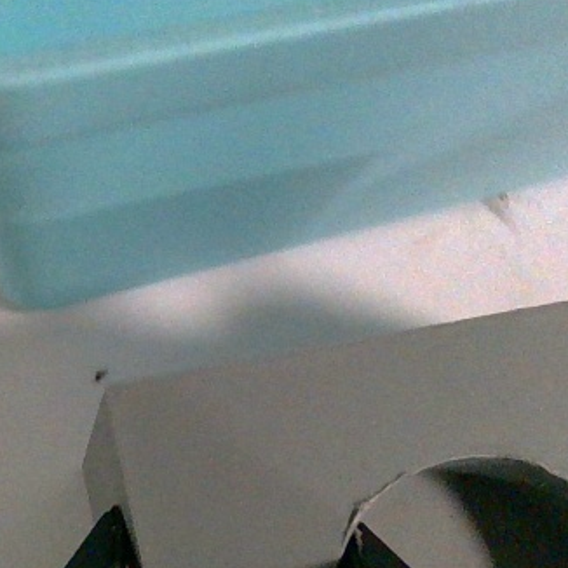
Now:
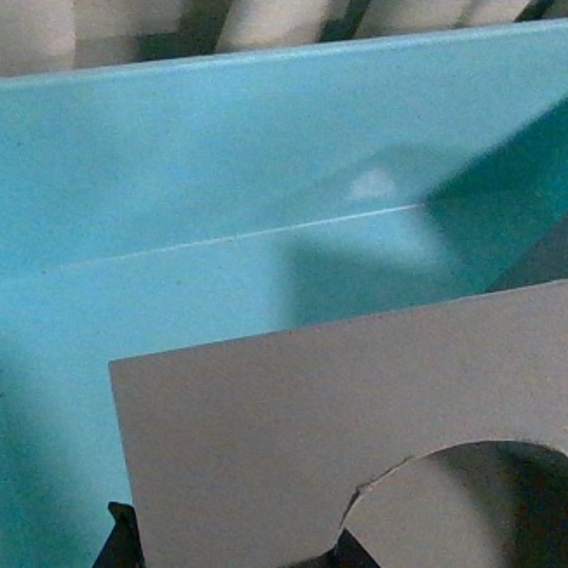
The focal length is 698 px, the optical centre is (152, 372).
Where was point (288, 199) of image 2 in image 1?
out of view
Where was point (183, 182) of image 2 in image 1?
out of view
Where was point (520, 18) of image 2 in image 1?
out of view
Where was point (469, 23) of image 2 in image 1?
out of view
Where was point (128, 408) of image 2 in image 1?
moved
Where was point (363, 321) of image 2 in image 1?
moved
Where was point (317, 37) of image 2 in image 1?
out of view
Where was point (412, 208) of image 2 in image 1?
out of view
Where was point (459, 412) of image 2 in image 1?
moved
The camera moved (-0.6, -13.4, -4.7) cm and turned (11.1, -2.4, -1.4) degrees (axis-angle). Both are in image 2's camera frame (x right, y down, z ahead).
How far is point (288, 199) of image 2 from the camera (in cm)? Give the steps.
In image 1: out of view, so can't triangulate
Depth ≈ 31.5 cm
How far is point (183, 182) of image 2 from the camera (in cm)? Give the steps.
In image 1: out of view, so can't triangulate
Depth ≈ 28.4 cm
